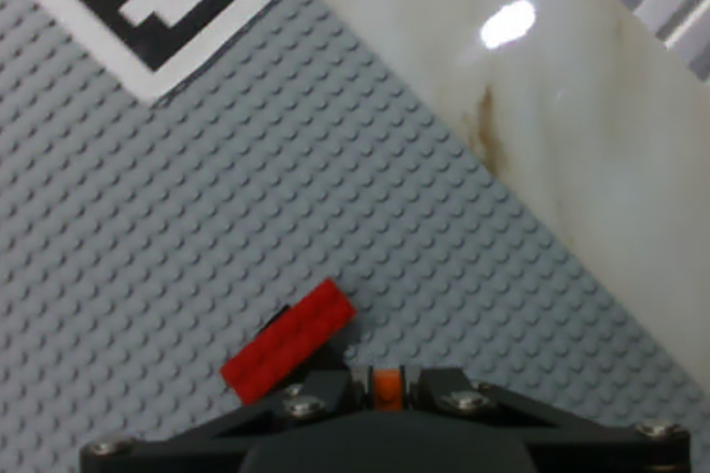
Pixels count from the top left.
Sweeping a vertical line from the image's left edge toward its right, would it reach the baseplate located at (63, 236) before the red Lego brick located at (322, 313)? yes
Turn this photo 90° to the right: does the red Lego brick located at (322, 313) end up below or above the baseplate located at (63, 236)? below
